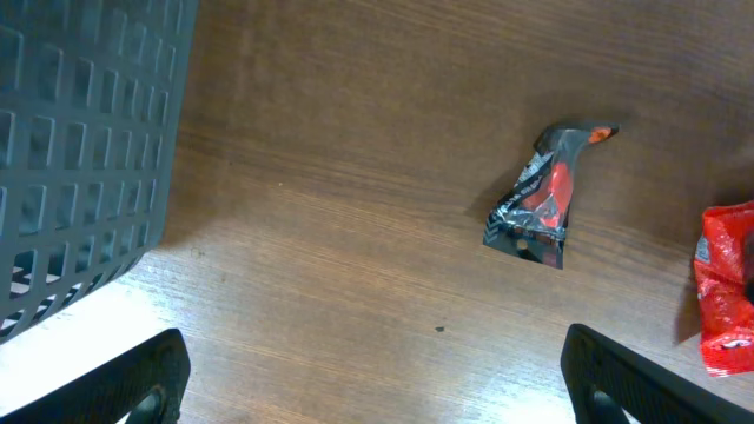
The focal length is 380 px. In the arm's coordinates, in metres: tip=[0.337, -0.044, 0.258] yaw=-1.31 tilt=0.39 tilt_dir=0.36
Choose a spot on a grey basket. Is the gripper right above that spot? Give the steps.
Grey basket: pixel (96, 52)
Spot straight below the gripper: (389, 230)
Offset right in the image ~ -0.174 m
Offset up in the image ~ 0.118 m
Image right, in the arm's axes = (cos(yaw), sin(yaw)) = (cos(-1.31), sin(-1.31)) = (0.258, -0.966)
Image up, in the arm's axes = (-sin(yaw), cos(yaw)) = (0.966, 0.258)
Move = offset right * image right + offset up * image up = -0.174 * (0.258, -0.966) + 0.118 * (0.966, 0.258) = (0.069, 0.199) m
Target = tip + move = (0.337, -0.044) + (0.069, 0.199) = (0.406, 0.155) m
Length of the move = sqrt(0.069**2 + 0.199**2) = 0.211 m
Lined up (within 0.02 m)? 0.211 >= 0.02, so no
